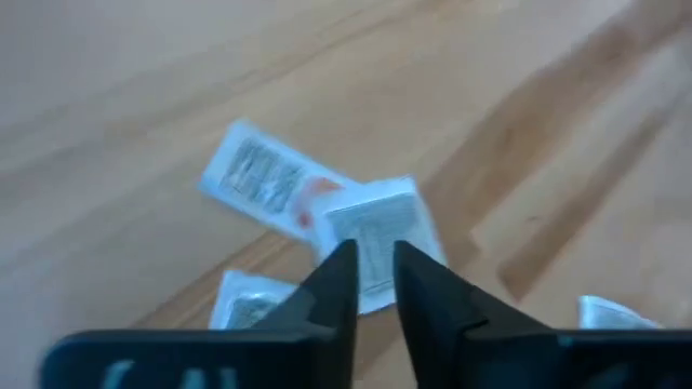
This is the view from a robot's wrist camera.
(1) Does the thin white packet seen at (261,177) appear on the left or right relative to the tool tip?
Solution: left
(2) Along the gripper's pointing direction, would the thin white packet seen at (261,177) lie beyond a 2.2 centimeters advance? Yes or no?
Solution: yes
